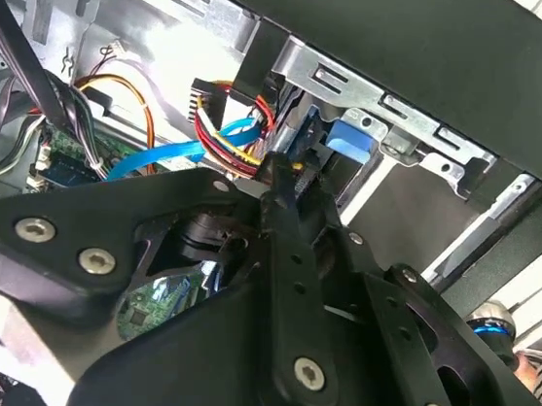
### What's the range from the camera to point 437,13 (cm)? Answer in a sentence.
The image puts point 437,13 at a depth of 10.8cm.

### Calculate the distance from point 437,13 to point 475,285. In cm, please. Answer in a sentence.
The actual distance between point 437,13 and point 475,285 is close to 10.5cm.

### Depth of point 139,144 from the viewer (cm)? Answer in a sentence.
The depth of point 139,144 is 31.8cm.

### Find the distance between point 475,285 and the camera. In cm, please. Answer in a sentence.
Measured from the camera, point 475,285 is 15.6cm away.

